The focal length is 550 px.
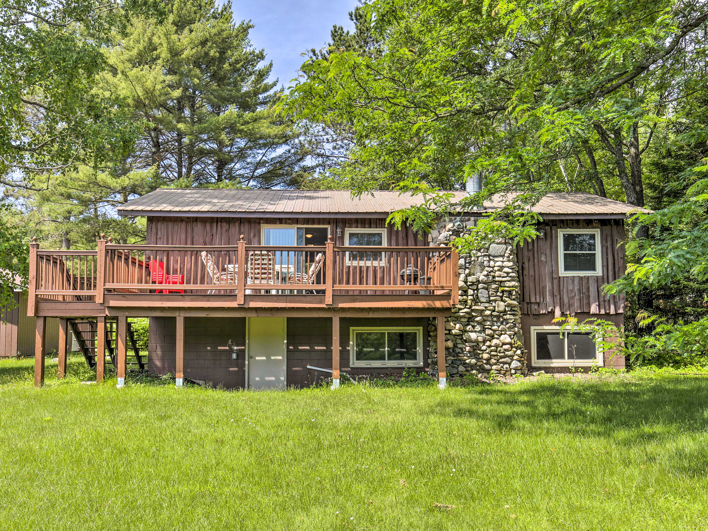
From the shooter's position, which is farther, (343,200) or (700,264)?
(343,200)

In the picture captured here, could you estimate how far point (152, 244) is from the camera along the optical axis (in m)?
12.0

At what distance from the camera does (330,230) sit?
1268 cm

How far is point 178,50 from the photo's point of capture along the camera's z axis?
23.0 meters

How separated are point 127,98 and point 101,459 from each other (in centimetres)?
1328

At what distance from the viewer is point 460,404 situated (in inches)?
330

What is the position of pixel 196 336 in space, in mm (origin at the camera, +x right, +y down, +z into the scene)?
(-3533, 1586, 12198)

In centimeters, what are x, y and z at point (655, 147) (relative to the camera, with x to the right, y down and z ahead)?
(995, -391, 1820)

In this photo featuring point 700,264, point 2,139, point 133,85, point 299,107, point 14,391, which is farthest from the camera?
point 133,85

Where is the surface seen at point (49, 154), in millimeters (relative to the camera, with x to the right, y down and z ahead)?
(-8214, -3010, 14635)

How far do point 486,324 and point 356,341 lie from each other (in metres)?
2.93

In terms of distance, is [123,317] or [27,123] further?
[27,123]

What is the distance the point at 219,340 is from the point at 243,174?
49.8ft

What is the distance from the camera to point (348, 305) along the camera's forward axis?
10.2 meters

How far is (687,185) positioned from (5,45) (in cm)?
1868

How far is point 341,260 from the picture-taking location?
37.0ft

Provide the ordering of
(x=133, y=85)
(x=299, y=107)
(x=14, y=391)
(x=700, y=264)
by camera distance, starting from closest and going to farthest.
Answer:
1. (x=700, y=264)
2. (x=299, y=107)
3. (x=14, y=391)
4. (x=133, y=85)

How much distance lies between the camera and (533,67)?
6831 millimetres

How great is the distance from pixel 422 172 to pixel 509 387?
4702 millimetres

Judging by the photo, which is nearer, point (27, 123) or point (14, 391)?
point (14, 391)

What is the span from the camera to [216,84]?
24768 mm

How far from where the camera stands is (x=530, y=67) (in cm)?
689

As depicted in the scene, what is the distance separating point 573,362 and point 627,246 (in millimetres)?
7982
